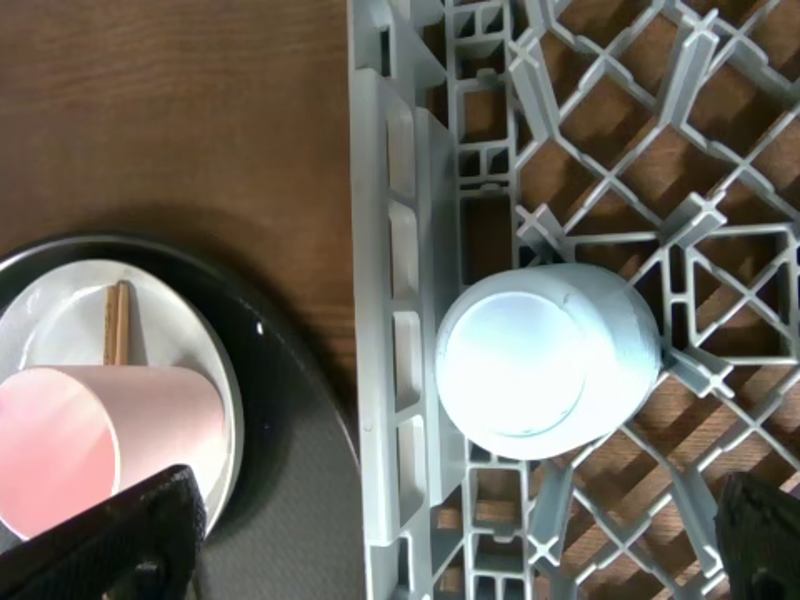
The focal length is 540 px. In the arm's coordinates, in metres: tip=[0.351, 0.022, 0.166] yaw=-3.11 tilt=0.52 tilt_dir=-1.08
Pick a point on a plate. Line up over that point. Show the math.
Plate: at (52, 324)
Where the gripper would land: (512, 423)
Offset right in the picture ≈ -0.305 m
Offset up in the picture ≈ 0.026 m
Picture right, in the arm's axes = (cos(yaw), sin(yaw)) = (cos(-3.11), sin(-3.11)) = (-1.000, -0.032)
Picture up, in the arm's axes = (-sin(yaw), cos(yaw)) = (0.032, -1.000)
Move = offset right × picture right + offset up × picture up = -0.305 × (-1.000, -0.032) + 0.026 × (0.032, -1.000) = (0.306, -0.016) m
Target = tip + move = (0.351, 0.022) + (0.306, -0.016) = (0.657, 0.006) m
Distance to move = √(0.306² + (-0.016)²) = 0.306 m
Lined up before moving (within 0.02 m)? 0.306 ≥ 0.02, so no
